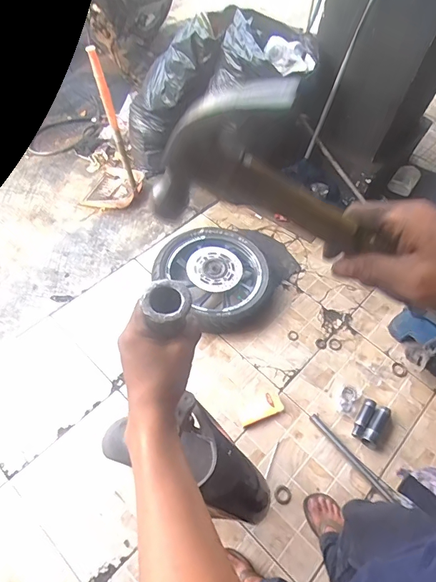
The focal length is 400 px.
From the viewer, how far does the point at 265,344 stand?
5.064 feet

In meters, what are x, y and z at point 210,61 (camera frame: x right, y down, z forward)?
(-0.029, -0.900, 1.560)

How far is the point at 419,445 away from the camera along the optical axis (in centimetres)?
136.2

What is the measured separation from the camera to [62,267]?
1.699 metres

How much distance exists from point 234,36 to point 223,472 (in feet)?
5.012

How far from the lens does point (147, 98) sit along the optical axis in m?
1.850

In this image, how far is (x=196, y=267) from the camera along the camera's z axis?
5.193 feet

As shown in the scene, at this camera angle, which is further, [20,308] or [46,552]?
[20,308]

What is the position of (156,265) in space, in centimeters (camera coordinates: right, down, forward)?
(-24.9, -10.2, 160.5)

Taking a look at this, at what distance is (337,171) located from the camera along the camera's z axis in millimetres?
1884

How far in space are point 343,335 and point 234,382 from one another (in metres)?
0.488

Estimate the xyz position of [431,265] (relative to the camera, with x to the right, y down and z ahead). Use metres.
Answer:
(0.144, -0.017, 0.268)

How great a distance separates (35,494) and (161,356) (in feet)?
3.613

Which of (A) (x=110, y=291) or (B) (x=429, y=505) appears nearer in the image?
(B) (x=429, y=505)

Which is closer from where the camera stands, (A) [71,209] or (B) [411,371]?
(B) [411,371]

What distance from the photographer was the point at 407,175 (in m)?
2.087

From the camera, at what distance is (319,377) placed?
1481mm

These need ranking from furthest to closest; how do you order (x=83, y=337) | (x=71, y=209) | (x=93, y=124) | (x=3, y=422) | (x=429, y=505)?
(x=93, y=124), (x=71, y=209), (x=83, y=337), (x=3, y=422), (x=429, y=505)

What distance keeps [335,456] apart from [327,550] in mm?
281

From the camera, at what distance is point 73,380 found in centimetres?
139.9

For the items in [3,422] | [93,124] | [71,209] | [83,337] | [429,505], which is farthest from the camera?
[93,124]

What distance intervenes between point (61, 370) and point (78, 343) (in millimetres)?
113

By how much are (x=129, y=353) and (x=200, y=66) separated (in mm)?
1529
